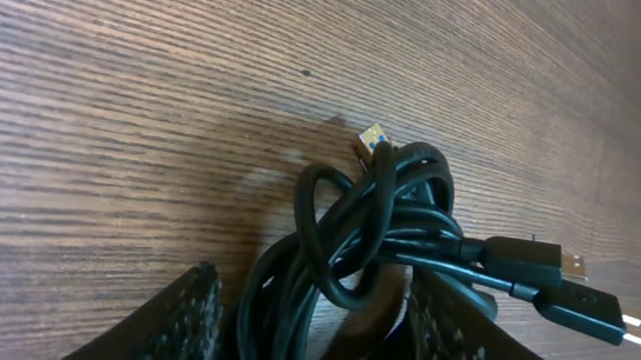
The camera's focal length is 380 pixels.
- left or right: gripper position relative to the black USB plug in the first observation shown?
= left
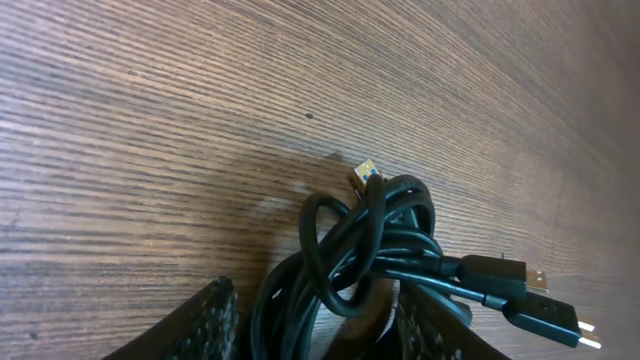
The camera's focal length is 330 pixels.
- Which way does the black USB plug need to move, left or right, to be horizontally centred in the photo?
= left
